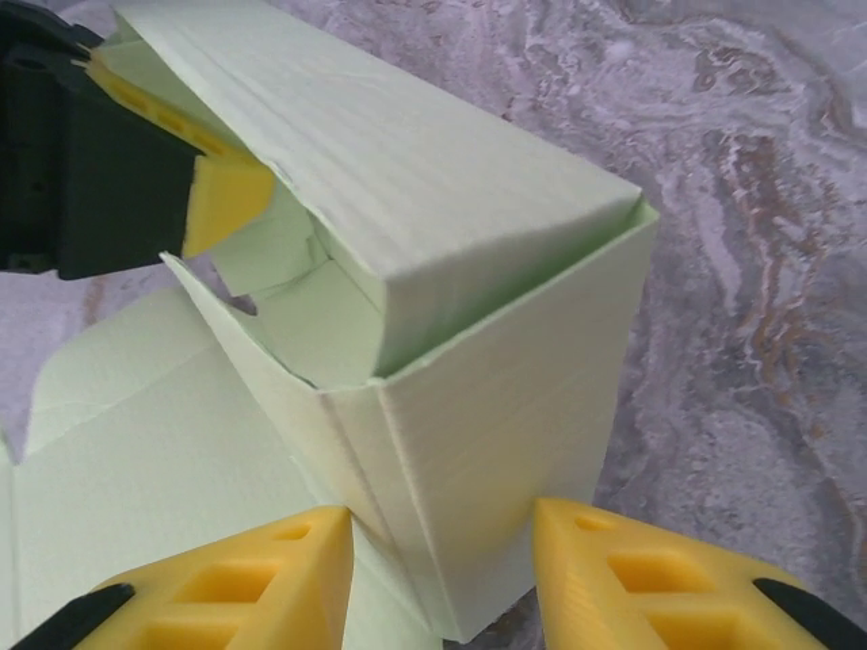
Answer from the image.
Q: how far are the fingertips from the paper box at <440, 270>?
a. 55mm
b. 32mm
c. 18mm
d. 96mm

a. 55mm

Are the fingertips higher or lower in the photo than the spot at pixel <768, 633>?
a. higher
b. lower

a. higher

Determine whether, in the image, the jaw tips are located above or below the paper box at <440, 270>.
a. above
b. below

b. below

